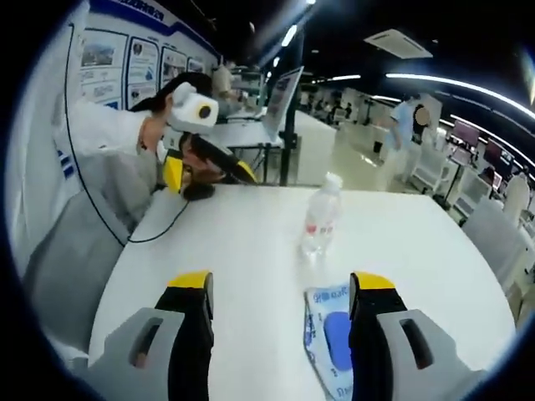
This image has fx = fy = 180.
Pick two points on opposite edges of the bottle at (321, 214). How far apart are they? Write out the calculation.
Actual size ≈ 5.5 cm
Edge pixels: (307, 211), (337, 218)
Size in the image = sqrt((337 - 307)^2 + (218 - 211)^2) = 31 px
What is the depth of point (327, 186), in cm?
27.8
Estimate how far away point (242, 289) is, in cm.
27.4
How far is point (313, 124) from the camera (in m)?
1.914
